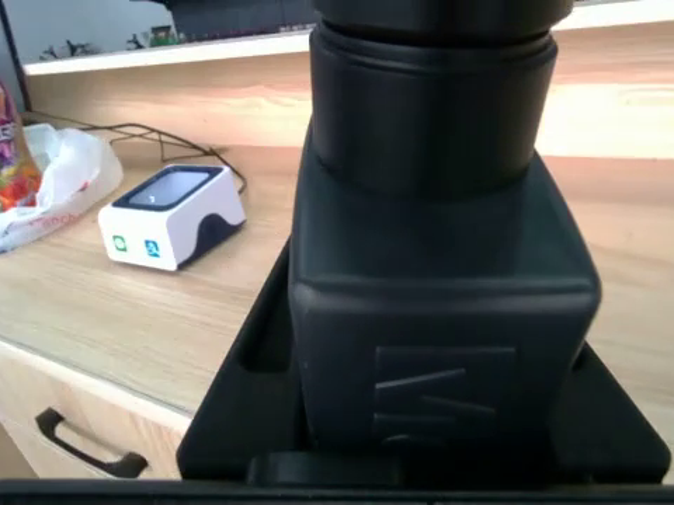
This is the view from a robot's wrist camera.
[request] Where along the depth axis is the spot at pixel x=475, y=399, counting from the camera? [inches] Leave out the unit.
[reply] 2.5
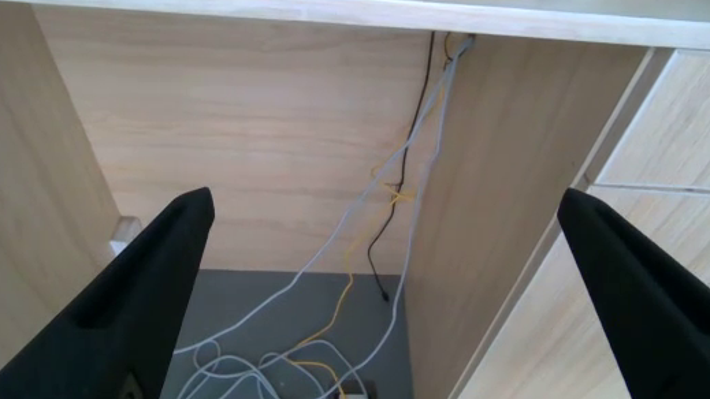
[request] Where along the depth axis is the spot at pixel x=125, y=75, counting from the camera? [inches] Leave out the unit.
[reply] 34.8
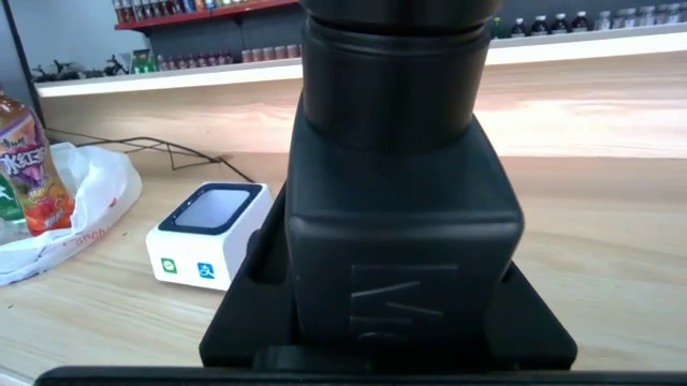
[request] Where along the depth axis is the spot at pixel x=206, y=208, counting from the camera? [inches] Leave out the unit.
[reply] 15.2
